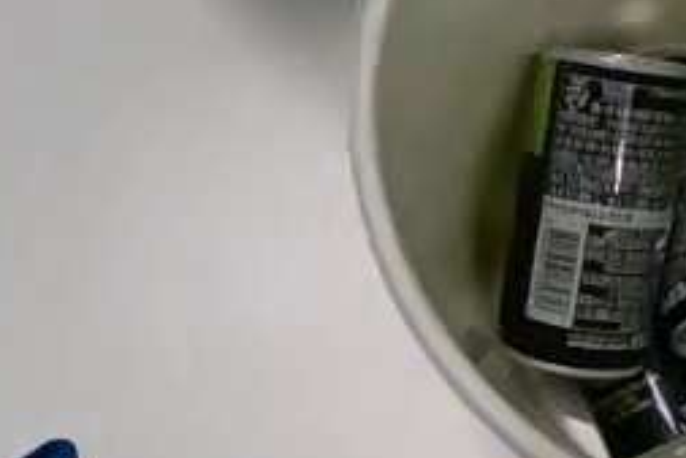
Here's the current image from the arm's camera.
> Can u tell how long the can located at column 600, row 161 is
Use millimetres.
108 millimetres
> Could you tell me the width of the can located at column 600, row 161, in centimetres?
5.3 centimetres
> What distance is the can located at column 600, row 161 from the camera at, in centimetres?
34.4 centimetres
